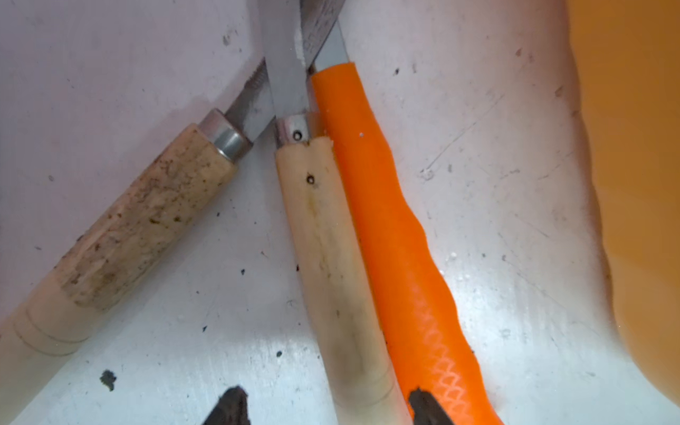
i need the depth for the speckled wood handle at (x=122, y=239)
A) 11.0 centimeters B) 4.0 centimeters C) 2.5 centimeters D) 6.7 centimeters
A)
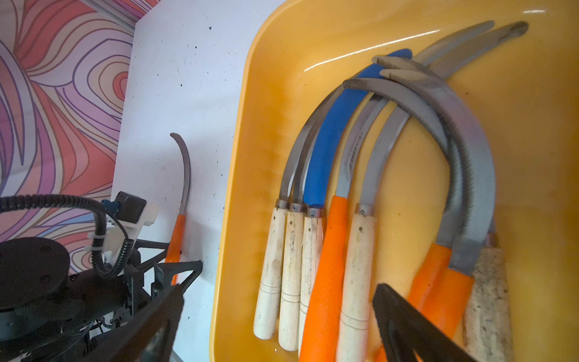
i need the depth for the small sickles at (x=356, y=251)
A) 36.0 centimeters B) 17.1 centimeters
B)
